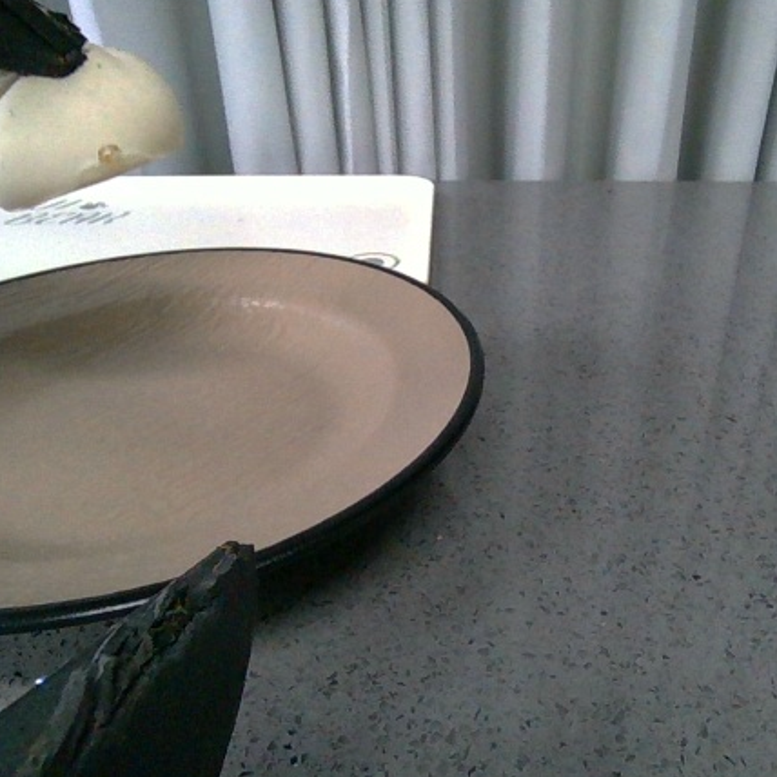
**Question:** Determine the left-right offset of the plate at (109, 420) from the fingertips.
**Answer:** Left: 5.9 in.

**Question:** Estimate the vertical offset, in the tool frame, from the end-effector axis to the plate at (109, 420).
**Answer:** Down: 2.9 in.

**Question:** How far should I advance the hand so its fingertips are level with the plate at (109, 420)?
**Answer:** 6.3 in.

